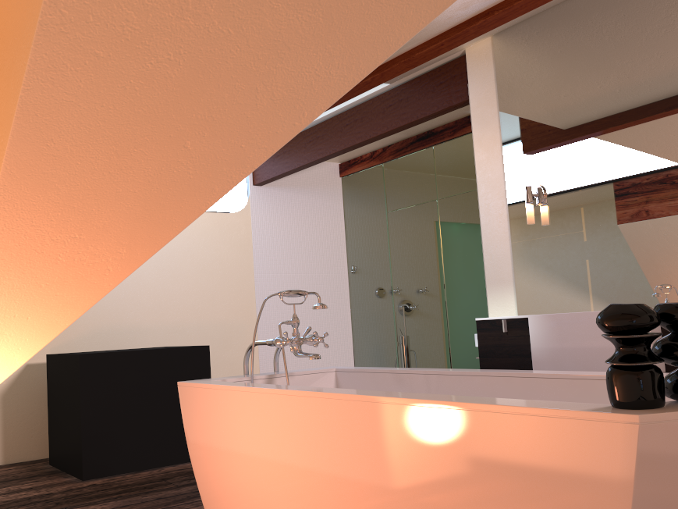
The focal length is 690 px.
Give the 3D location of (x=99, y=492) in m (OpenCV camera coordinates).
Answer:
(-1.35, 1.34, 3.89)

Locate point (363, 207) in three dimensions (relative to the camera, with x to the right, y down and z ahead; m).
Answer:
(0.25, -0.46, 6.79)

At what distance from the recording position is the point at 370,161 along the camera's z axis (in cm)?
669

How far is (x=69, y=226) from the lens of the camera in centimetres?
161

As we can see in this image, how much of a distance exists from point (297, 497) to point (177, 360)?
264 centimetres

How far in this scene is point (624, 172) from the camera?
3385 millimetres

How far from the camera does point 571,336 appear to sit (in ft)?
10.1

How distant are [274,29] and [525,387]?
4.92 feet

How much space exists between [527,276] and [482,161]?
78cm

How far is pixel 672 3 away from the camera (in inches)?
128

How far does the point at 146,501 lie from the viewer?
360 centimetres

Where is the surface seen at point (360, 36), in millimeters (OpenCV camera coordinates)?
(46, -452, 1448)

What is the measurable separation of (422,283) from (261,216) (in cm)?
163

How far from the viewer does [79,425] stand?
428cm

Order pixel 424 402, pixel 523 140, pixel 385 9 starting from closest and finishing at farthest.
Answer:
pixel 385 9 < pixel 424 402 < pixel 523 140

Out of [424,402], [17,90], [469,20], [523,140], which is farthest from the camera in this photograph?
[523,140]

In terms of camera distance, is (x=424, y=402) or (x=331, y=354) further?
(x=331, y=354)

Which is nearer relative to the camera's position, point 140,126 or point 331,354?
point 140,126

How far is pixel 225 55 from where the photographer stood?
1.37 m

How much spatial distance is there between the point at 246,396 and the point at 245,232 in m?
4.03

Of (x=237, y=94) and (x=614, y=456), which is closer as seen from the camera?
(x=614, y=456)

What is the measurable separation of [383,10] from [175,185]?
2.01 ft

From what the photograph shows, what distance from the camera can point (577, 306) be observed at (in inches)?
141
